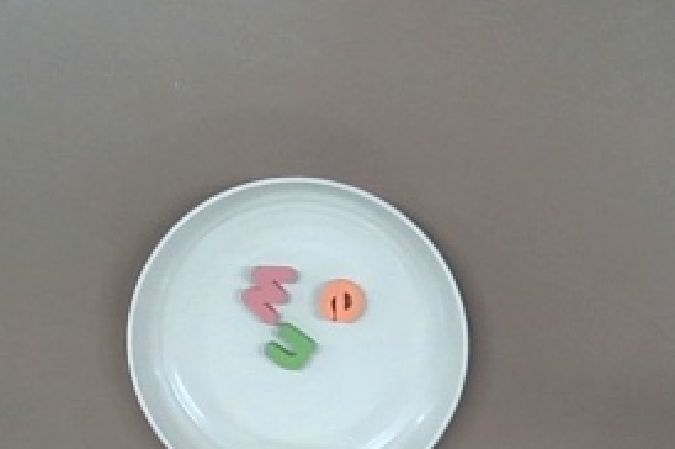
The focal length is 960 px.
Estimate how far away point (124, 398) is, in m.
0.597
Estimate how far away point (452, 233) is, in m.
0.564
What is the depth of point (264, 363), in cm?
58.1
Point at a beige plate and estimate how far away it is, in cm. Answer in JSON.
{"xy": [220, 423], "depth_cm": 59.0}
